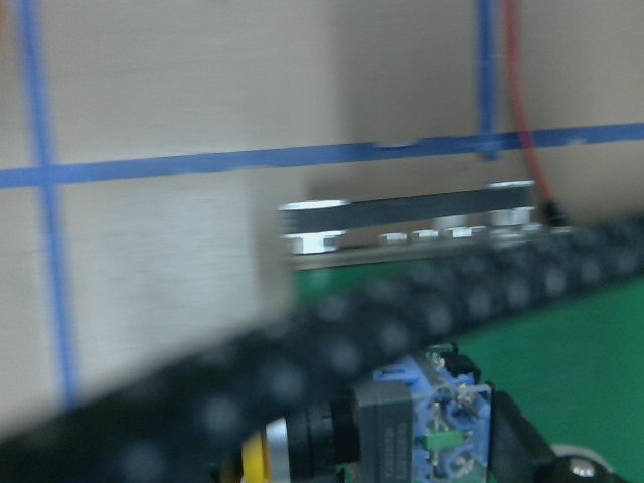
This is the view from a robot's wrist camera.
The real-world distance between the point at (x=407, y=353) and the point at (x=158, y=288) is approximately 16.9 centimeters.
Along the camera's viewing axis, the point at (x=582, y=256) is 19.3 centimeters out.
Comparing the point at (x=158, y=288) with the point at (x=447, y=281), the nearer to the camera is the point at (x=447, y=281).
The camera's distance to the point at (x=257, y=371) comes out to 12.0 centimeters.
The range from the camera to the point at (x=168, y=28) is 24.2 centimeters.
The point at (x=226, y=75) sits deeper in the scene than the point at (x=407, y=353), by 11.4 centimeters.
